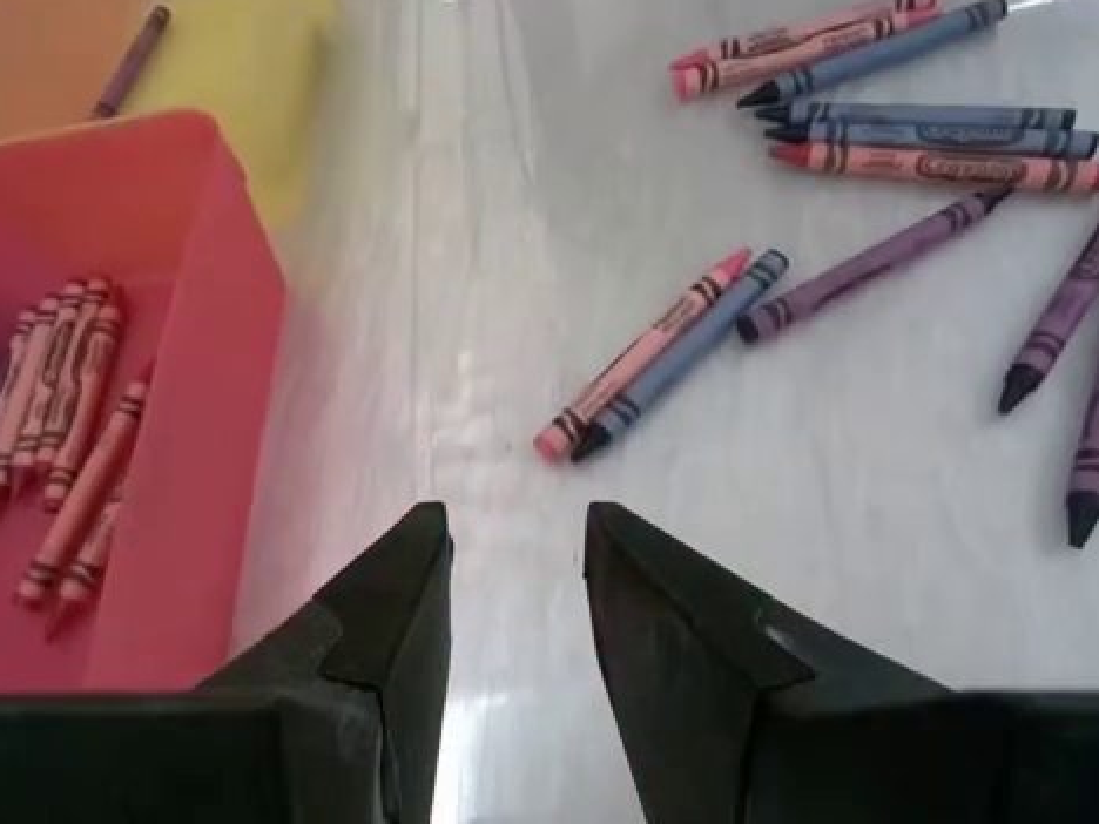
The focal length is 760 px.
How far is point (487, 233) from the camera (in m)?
0.275
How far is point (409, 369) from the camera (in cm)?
25.4
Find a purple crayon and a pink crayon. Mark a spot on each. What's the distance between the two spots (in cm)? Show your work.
Purple crayon: at (895, 252), depth ≈ 22.7 cm
Pink crayon: at (557, 437), depth ≈ 22.1 cm
Offset in the image plane ≈ 11.7 cm
Depth offset = 22.7 - 22.1 = 0.6 cm
Straight-line distance = √(offset in the image plane² + depth offset²) = √(11.7² + 0.6²) = 11.7 cm
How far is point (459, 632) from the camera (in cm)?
20.9
